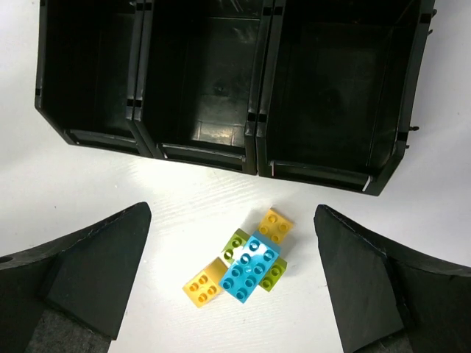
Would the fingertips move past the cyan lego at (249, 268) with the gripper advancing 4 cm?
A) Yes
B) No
A
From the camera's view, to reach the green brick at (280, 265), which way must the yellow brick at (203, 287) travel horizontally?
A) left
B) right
B
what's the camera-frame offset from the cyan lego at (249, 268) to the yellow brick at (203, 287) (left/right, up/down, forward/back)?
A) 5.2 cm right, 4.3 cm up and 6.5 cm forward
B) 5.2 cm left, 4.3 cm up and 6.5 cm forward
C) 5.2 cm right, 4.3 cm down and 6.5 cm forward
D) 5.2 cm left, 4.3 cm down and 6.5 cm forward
D
